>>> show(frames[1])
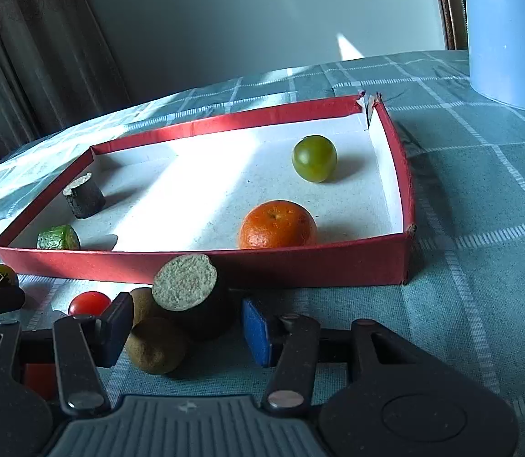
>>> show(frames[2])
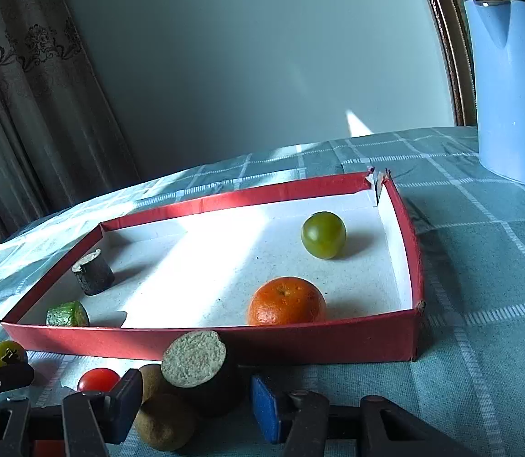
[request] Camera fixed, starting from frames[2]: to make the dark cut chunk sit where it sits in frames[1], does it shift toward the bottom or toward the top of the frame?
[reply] toward the top
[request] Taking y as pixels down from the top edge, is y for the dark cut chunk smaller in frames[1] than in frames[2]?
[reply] yes
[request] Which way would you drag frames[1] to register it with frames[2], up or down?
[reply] down
